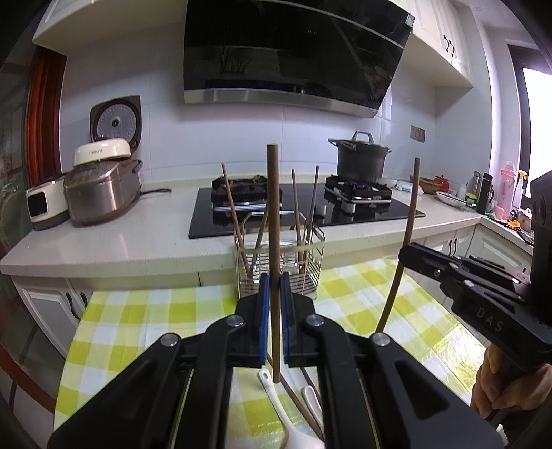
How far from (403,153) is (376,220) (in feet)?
2.96

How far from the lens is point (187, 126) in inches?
31.20

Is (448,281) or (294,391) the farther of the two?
(294,391)

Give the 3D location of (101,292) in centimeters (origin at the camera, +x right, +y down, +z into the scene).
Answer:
(-42.8, 16.0, 37.6)

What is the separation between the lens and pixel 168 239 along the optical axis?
44.7cm

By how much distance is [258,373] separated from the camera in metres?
0.27

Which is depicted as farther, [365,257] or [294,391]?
[365,257]

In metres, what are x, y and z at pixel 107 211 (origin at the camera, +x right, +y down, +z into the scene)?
(-0.509, -0.049, 0.497)

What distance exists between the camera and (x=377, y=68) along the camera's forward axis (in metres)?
0.67

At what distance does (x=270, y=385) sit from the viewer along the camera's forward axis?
0.807 ft

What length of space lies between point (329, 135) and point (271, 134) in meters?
0.30

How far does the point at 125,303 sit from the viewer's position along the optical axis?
364 millimetres

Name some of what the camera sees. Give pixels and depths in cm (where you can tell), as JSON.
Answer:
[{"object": "white counter", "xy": [138, 235], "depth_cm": 46.1}, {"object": "brown wooden chopstick", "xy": [274, 214], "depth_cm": 11.1}, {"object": "loose chopstick", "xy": [300, 404], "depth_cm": 21.6}, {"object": "yellow-green checked cloth", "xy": [145, 317], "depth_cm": 34.1}, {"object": "wire utensil rack", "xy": [279, 266]}, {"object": "dark pot", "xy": [360, 159], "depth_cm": 69.2}]

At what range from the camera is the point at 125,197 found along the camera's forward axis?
0.57 meters

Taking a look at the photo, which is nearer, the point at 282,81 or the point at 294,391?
the point at 294,391

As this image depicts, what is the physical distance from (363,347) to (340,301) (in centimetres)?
38.9

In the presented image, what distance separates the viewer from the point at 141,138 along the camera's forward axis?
29.36 inches

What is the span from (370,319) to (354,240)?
194 millimetres
